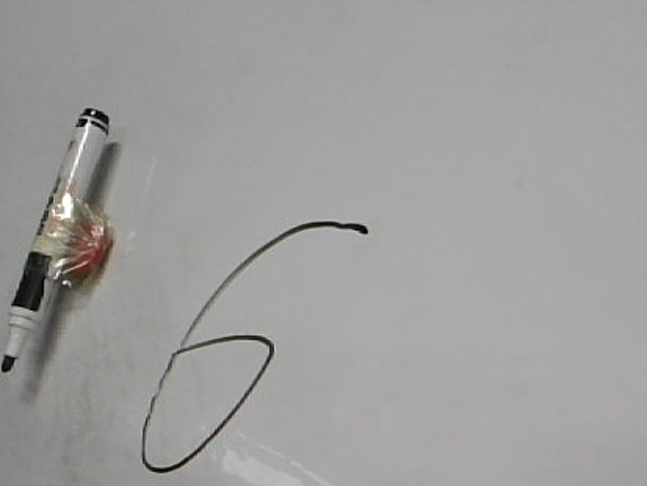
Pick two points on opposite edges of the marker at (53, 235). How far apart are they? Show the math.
Real span ≈ 14.0 cm
Endpoints: (5, 372), (97, 110)
Span in the image = √((97 − 5)² + (372 − 110)²) = 278 px
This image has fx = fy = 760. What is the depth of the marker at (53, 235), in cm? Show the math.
Distance = focal length × real span ÷ span in the image = 760 × 14.0 ÷ 278 = 38.3 cm
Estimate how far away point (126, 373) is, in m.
0.359
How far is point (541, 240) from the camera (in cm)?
27.8
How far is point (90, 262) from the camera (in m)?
0.387
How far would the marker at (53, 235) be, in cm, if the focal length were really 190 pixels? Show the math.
Distance = focal length × real span ÷ span in the image = 190 × 14.0 ÷ 278 = 9.6 cm
